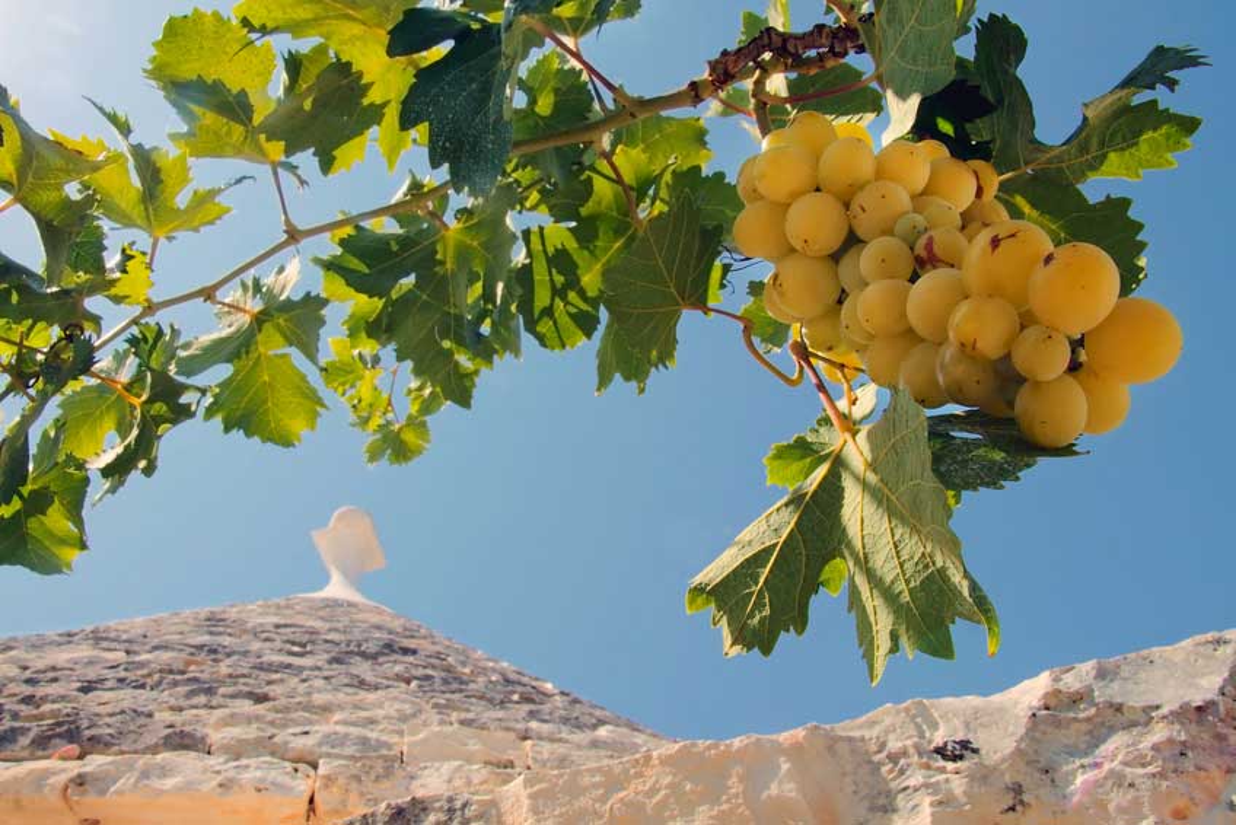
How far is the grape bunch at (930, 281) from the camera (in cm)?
35.5
